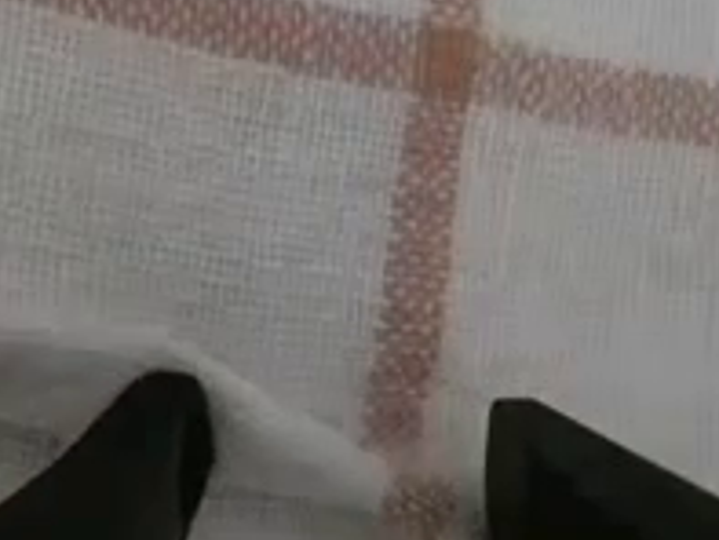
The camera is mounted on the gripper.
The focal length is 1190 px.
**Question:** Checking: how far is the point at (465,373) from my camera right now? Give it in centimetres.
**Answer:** 12.2 centimetres

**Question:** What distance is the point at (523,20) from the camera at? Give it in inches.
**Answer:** 4.9 inches

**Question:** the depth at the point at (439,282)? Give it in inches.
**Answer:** 4.8 inches

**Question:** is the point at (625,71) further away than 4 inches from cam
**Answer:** yep

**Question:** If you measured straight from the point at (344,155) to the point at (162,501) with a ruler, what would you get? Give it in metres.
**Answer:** 0.044 metres

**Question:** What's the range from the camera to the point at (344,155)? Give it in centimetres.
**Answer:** 11.9 centimetres

